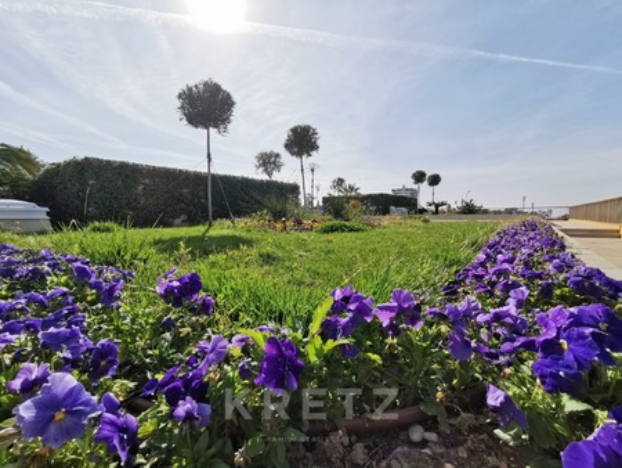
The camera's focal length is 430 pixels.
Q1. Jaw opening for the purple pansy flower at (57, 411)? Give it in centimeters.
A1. 5.6 centimeters

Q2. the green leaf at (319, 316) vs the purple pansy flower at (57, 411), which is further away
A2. the green leaf

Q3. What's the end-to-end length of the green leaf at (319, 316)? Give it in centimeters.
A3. 4.1 centimeters

